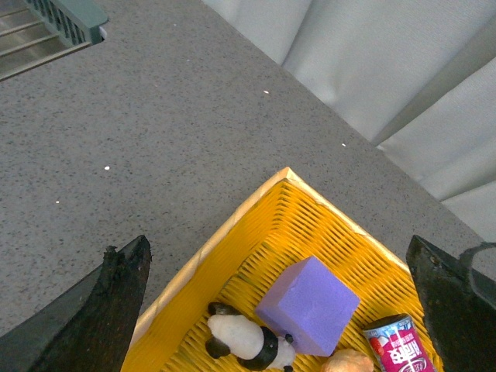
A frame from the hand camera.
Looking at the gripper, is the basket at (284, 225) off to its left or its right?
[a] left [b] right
b
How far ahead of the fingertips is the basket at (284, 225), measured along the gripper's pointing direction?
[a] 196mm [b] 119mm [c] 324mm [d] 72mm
a
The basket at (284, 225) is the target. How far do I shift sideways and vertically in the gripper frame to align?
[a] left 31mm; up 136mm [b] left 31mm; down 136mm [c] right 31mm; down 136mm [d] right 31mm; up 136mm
c
